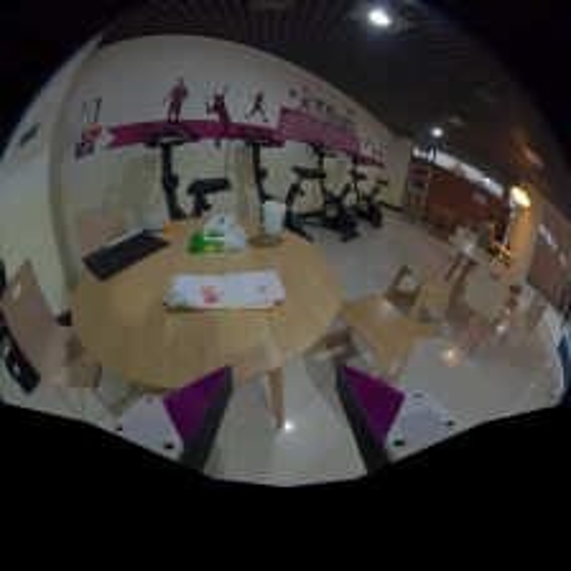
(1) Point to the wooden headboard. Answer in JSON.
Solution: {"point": null}
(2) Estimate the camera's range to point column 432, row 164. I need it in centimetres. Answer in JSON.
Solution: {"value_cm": 533}
